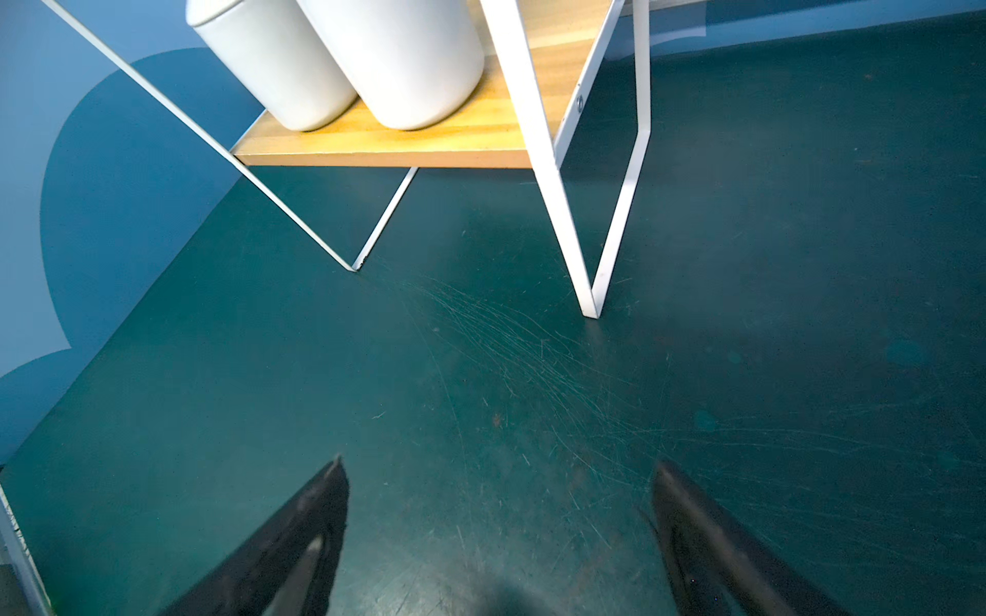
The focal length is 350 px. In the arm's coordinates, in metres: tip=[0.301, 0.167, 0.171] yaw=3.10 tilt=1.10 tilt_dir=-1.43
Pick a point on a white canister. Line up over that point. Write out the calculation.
White canister: pixel (262, 37)
Going straight down, the gripper lands at: (578, 523)
Error right in the image ≈ -0.130 m
Error up in the image ≈ 0.226 m
Image right, in the arm's axes = (cos(yaw), sin(yaw)) = (cos(3.10), sin(3.10)) = (-0.999, 0.042)
Image up, in the arm's axes = (-sin(yaw), cos(yaw)) = (-0.042, -0.999)
Move = error right × image right + error up × image up = -0.130 × (-0.999, 0.042) + 0.226 × (-0.042, -0.999) = (0.120, -0.231) m
Goal = tip + move = (0.301, 0.167) + (0.120, -0.231) = (0.421, -0.064) m
Distance to move = √(0.120² + (-0.231)²) = 0.260 m
Lined up before moving (within 0.02 m)? 0.260 ≥ 0.02, so no
